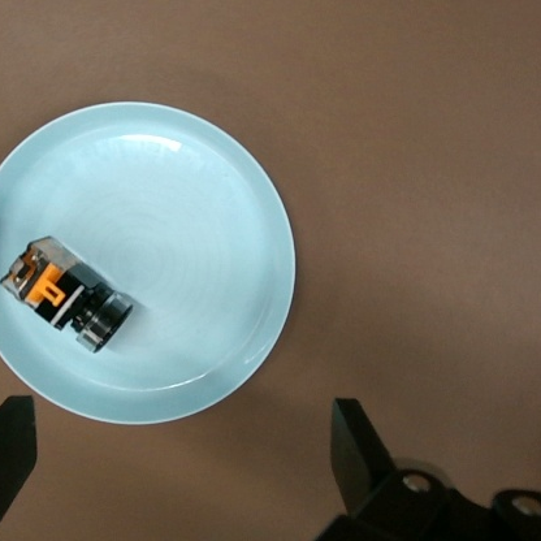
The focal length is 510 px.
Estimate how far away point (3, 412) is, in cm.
13.6
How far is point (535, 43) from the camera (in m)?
0.288
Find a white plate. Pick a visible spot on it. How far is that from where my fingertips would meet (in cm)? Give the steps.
Where the fingertips would meet: at (183, 425), depth ≈ 16.4 cm
White plate: at (146, 189), depth ≈ 29.7 cm
Forward = object depth − fingertip depth = 29.7 − 16.4 = 13.3 cm
Right of the fingertips ≈ -3.0 cm
Down from the fingertips ≈ -8.9 cm
Distance = √(forward² + right² + down²) = √(13.3² + (-3.0)² + (-8.9)²) = 16.3 cm
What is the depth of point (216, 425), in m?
0.315
